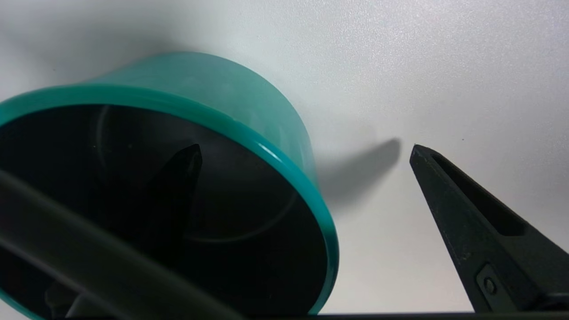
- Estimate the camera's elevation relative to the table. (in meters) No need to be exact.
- 0.13 metres.
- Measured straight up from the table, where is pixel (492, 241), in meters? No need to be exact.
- 0.07 metres.
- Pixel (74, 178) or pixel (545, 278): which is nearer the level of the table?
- Pixel (74, 178).
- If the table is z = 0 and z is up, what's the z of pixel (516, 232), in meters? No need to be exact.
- 0.07 metres.
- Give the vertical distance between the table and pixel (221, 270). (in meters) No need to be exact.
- 0.03 metres.
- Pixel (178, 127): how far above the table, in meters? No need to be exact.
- 0.00 metres.
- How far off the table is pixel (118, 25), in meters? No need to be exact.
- 0.00 metres.
